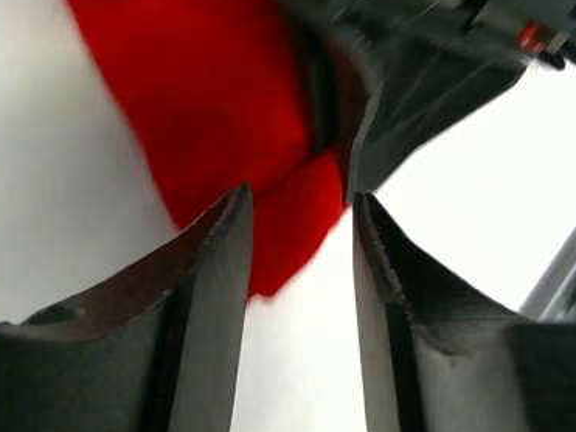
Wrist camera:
Input: is it lined up with the red fabric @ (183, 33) within 0.028 metres or not
A. Yes B. No
Output: B. No
Input: How far forward along the tool axis does the red fabric sit relative to the gripper's fingertips?
A. 0.256 metres B. 0.072 metres C. 0.136 metres D. 0.484 metres
Output: B. 0.072 metres
